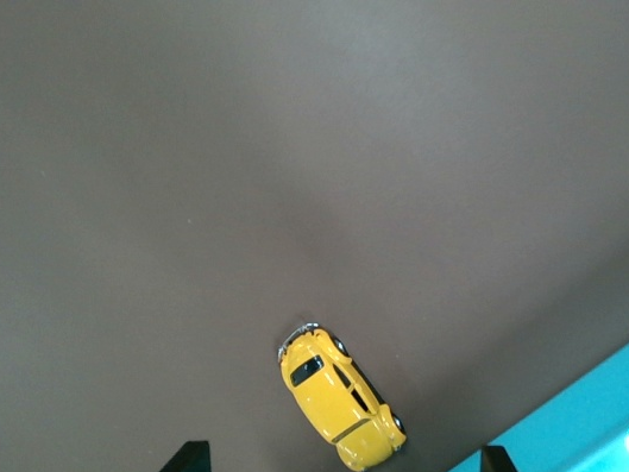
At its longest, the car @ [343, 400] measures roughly 4 inches.
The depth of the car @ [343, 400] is 12 inches.
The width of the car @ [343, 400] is 2 inches.
